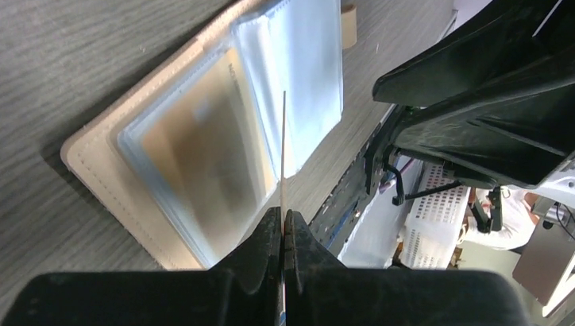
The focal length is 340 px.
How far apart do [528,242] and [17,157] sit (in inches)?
49.01

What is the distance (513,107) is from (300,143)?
10.6 cm

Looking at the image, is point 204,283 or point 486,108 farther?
point 486,108

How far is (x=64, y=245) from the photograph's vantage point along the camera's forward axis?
0.103 m

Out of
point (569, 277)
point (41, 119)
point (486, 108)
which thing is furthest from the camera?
point (569, 277)

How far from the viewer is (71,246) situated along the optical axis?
106 millimetres

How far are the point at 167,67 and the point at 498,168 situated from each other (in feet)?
0.544

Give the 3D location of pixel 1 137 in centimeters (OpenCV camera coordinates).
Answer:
(-6.9, -0.6, 8.2)

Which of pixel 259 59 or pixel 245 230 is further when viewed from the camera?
pixel 245 230

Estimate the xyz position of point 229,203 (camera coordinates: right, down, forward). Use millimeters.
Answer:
(-28, 19, 164)

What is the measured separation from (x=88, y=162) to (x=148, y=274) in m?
0.080

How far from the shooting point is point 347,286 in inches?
1.27

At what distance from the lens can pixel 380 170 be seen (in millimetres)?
408

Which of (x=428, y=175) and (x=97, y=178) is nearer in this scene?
(x=97, y=178)

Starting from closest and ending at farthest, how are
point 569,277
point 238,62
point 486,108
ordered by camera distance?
point 238,62 → point 486,108 → point 569,277

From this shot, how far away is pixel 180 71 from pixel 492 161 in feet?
0.522

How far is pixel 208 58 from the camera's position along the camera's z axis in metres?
0.126

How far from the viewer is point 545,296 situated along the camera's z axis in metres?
0.901

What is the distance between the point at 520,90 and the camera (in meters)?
0.148

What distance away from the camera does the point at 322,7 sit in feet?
0.550

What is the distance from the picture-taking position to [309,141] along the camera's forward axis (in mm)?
204

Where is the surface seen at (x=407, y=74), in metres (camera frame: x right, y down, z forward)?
(0.068, -0.050, 0.196)
